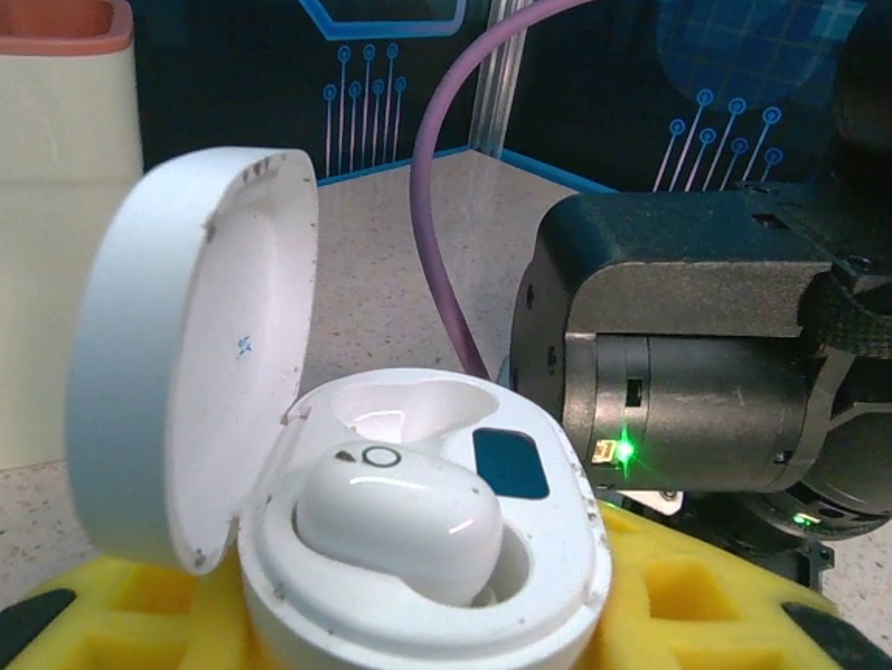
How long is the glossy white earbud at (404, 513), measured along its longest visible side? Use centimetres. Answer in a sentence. The real-world length of the glossy white earbud at (404, 513) comes to approximately 2.0 centimetres.
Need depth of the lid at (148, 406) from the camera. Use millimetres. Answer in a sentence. The lid at (148, 406) appears at a camera distance of 46 millimetres.
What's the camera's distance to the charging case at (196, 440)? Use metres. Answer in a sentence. The camera is separated from the charging case at (196, 440) by 0.068 metres.
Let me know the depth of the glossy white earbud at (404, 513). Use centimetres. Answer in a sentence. The camera is separated from the glossy white earbud at (404, 513) by 5.5 centimetres.
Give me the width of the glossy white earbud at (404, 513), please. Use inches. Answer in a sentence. To fit around the glossy white earbud at (404, 513), the fingers should spread 0.5 inches.
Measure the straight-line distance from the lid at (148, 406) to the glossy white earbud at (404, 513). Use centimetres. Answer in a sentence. The real-world distance between the lid at (148, 406) and the glossy white earbud at (404, 513) is approximately 2.4 centimetres.
